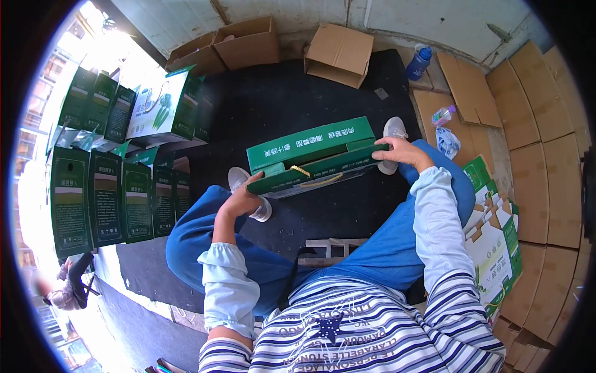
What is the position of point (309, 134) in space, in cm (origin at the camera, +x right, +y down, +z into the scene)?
(1.0, -16.2, 49.4)

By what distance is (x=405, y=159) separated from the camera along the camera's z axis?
0.369m

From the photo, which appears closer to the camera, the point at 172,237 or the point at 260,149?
the point at 172,237

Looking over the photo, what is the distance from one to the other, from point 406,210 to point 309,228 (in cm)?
41.3

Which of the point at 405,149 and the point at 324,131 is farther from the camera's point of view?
the point at 324,131

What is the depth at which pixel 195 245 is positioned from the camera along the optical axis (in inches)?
12.72

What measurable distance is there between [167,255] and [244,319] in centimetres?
20.4

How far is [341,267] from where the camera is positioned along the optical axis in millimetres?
447

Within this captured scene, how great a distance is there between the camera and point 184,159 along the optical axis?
2.376ft

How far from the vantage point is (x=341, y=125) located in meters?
0.489

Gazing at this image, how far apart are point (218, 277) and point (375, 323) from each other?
10.52 inches

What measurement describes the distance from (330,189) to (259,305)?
19.88 inches

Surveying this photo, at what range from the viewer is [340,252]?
0.722 meters

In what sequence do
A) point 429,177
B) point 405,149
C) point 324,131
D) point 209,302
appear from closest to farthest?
1. point 209,302
2. point 429,177
3. point 405,149
4. point 324,131

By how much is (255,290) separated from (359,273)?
0.245 metres

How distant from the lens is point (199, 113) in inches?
26.08

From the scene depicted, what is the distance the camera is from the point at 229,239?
0.355m

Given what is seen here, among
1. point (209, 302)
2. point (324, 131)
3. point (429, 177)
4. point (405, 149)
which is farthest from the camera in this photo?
point (324, 131)

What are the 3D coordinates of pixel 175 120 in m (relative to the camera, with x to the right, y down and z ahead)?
(-0.462, -0.264, 0.528)

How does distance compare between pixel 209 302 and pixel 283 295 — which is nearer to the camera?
pixel 209 302

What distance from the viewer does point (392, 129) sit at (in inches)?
27.64

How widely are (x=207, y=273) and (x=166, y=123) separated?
56.0cm

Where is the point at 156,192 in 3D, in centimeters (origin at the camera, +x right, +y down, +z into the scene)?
(-54.1, -0.7, 53.8)
